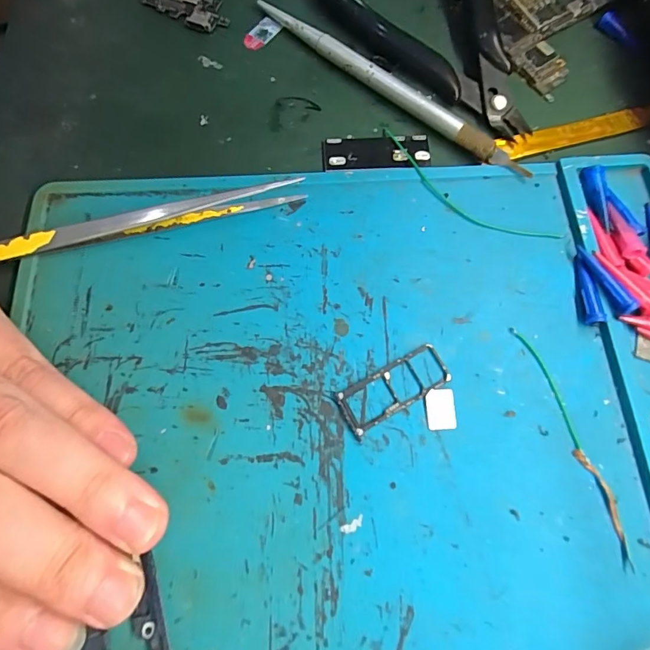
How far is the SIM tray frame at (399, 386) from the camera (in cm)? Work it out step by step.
Edge pixels: (343, 419), (440, 358)
Physical span across the view ≈ 3.9 cm
Span in the image = √((440 - 343)² + (419 - 358)²) = 115 px
Focal length ≈ 440 px
Depth = focal length × physical span / span in the image = 440 × 3.9 / 115 = 14.9 cm
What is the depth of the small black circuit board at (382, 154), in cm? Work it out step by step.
Edge pixels: (321, 154), (429, 149)
Physical span across the view ≈ 4.4 cm
Span in the image = √((429 - 321)² + (154 - 149)²) = 108 px
Depth = focal length × physical span / span in the image = 440 × 4.4 / 108 = 17.9 cm
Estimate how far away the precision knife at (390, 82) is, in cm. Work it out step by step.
Edge pixels: (257, 2), (528, 175)
Physical span across the view ≈ 13.8 cm
Span in the image = √((528 - 257)² + (175 - 2)²) = 322 px
Depth = focal length × physical span / span in the image = 440 × 13.8 / 322 = 18.9 cm
